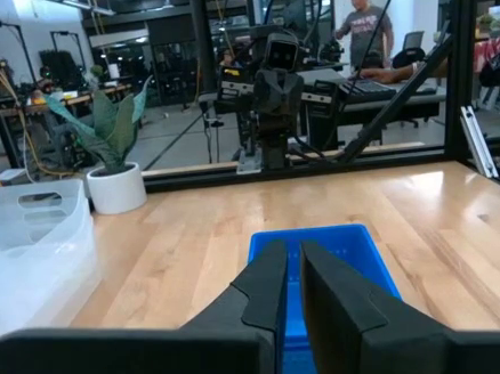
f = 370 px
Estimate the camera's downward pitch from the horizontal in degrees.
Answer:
About 20 deg
